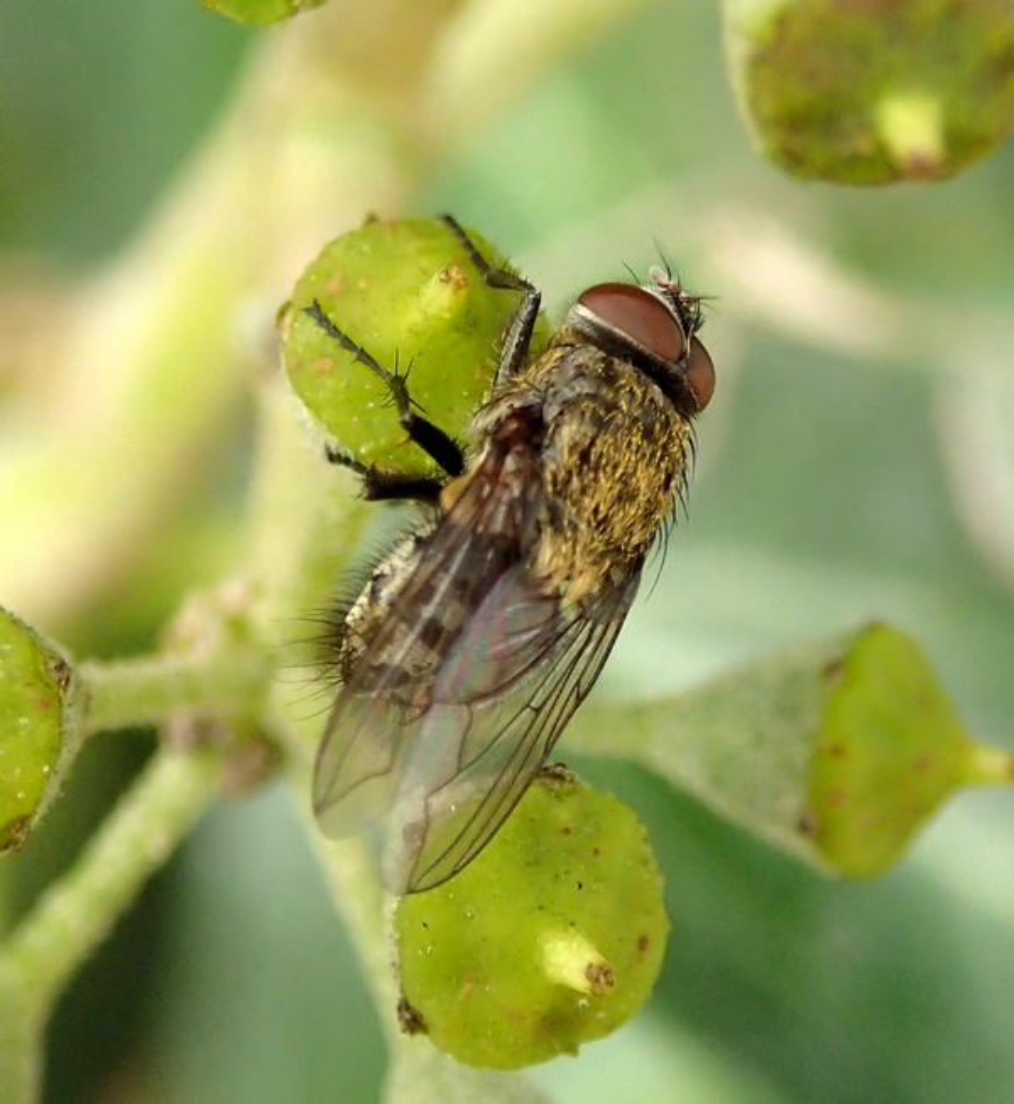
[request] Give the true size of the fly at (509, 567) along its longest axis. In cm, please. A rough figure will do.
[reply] 1 centimetre.
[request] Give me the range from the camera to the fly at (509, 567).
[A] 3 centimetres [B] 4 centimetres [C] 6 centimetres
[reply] B
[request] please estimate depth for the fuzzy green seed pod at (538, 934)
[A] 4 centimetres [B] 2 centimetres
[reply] A
